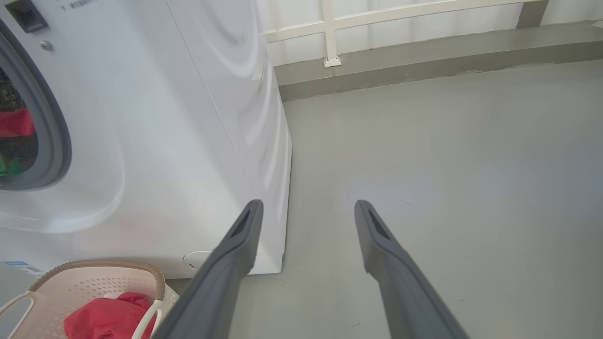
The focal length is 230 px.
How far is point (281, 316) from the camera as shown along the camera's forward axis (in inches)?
15.22

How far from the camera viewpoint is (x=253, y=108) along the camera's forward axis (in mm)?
363

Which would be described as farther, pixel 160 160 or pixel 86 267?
pixel 86 267

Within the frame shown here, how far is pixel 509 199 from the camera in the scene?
0.451 metres

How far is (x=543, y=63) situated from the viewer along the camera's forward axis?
2.517 feet

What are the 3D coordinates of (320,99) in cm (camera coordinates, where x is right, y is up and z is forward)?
(7.7, 26.7, 89.0)

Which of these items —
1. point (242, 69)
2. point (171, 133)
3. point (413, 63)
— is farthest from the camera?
point (413, 63)

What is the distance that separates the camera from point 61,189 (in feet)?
0.980

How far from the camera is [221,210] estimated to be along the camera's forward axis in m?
0.286

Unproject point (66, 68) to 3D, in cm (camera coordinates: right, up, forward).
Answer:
(-19.6, 8.4, 18.5)

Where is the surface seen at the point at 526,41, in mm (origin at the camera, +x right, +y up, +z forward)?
(815, 460, 793)

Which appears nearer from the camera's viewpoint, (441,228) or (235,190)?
(235,190)

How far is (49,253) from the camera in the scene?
1.283 ft

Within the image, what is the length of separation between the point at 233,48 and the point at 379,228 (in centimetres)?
30.7

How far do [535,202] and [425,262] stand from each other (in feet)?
0.850

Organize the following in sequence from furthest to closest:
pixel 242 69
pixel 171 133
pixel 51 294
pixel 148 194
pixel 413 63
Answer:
1. pixel 413 63
2. pixel 51 294
3. pixel 242 69
4. pixel 148 194
5. pixel 171 133

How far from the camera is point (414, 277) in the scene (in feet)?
0.217

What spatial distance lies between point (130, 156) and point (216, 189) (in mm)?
89

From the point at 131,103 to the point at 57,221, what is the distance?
30.9 centimetres

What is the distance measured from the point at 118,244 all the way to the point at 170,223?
12.8 centimetres

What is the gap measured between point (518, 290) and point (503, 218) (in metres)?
0.136

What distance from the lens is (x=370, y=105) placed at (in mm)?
789
